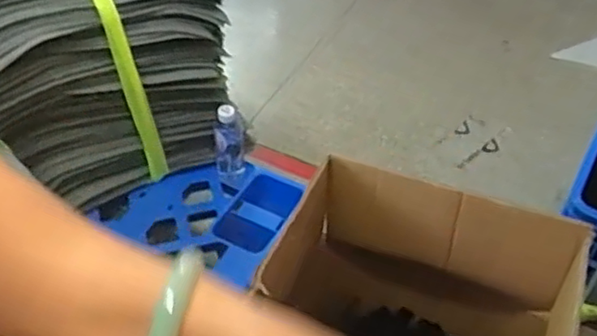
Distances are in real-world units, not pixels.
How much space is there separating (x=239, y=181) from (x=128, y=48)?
1.195 feet

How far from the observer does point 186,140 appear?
4.146 feet

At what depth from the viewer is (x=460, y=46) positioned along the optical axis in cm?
193.6

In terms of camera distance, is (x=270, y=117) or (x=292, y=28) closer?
(x=270, y=117)

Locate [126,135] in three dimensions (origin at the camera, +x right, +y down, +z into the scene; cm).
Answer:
(-31.9, -6.1, 115.1)

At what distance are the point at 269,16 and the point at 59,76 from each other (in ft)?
3.58

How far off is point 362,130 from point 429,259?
30.90 inches

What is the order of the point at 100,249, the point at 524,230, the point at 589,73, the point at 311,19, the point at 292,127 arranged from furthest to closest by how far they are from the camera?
1. the point at 311,19
2. the point at 589,73
3. the point at 292,127
4. the point at 524,230
5. the point at 100,249

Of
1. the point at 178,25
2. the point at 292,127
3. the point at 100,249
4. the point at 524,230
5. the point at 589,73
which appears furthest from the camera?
the point at 589,73

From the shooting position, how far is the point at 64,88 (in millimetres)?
1060

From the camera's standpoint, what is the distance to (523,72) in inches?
73.25

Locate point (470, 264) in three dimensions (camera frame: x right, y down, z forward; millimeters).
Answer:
(227, 129, 820)

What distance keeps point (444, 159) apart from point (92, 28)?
35.44 inches

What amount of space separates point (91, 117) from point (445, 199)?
0.66m

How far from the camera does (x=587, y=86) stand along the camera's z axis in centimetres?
182.7

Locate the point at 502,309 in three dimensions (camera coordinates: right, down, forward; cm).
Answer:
(29.4, 20.4, 89.3)

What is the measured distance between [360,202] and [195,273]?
56.9cm

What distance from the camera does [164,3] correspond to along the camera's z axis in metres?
1.03

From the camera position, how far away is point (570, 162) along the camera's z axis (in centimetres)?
140.9

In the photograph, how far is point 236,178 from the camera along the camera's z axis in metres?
1.26

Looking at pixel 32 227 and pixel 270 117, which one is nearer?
pixel 32 227

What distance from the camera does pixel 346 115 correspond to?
1.66 metres
